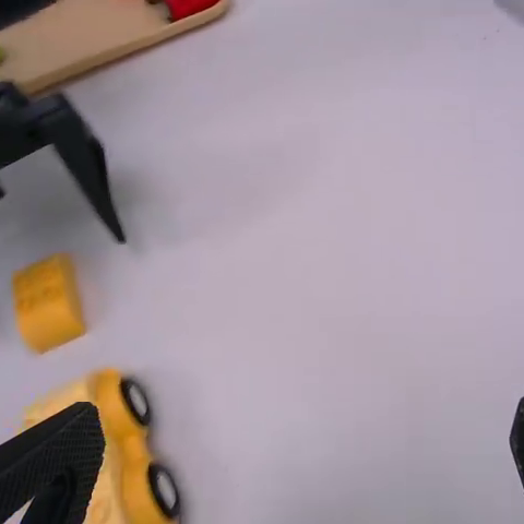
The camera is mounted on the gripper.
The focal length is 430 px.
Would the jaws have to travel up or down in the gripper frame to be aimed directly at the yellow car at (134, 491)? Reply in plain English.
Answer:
In gripper coordinates, the vertical direction toward the yellow car at (134, 491) is down.
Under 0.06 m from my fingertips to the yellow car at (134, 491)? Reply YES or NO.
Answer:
NO
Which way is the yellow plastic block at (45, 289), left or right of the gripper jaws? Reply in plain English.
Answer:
For the yellow plastic block at (45, 289), it's left.
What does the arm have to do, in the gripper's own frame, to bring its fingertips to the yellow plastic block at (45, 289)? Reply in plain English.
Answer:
The gripper should go 0.156 m to the left, 0.051 m down and 0.152 m forward.
